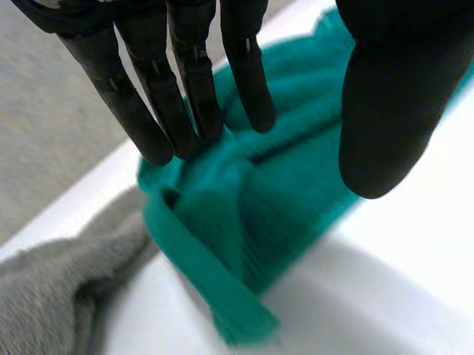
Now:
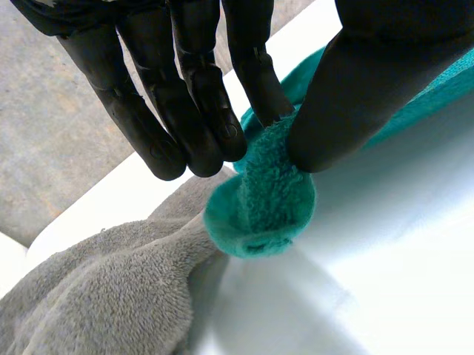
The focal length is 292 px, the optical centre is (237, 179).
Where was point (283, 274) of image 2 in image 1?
[180, 288]
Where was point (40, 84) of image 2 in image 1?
out of view
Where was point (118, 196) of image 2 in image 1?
[64, 218]
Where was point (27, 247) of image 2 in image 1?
out of view
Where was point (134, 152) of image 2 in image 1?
[88, 173]
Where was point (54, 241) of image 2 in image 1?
out of view
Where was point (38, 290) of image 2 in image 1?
out of view
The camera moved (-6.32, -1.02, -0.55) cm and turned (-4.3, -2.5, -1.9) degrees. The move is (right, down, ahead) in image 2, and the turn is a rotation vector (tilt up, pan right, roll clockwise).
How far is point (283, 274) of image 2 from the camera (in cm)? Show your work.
Match in image 1: (180, 288)
Lens distortion: small
Without the rotation = (180, 288) rotated by (4.3, 2.5, 1.9) degrees = (191, 261)
Parallax in x = 191 - 283 = -92 px
Pixels from centre = 191 - 237 = -46 px
Depth = (focal length * move right - pixels from centre * move ahead) / parallax = (292 * (-6.32) - (-46) * (-0.55)) / (-92) = (-1845.44 - 25.3) / (-92) = -1870.74 / (-92) = 20.3 cm
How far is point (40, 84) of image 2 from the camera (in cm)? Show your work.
Match in image 1: out of view, so can't triangulate
Depth ≈ 50.0 cm
